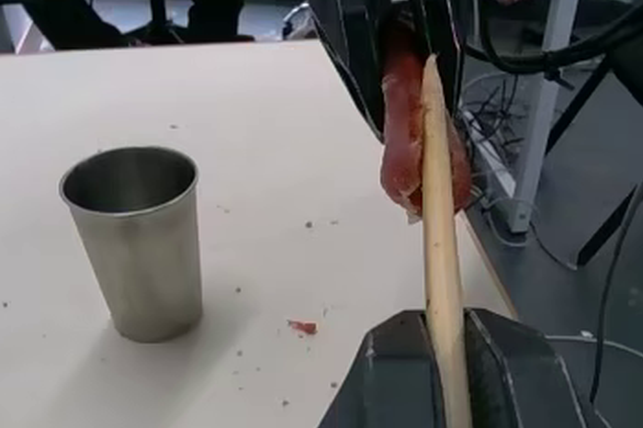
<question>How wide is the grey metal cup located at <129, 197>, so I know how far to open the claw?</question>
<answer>5.2 centimeters</answer>
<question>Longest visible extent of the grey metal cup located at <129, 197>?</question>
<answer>9.7 centimeters</answer>
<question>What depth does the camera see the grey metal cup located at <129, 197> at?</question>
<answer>36.7 centimeters</answer>
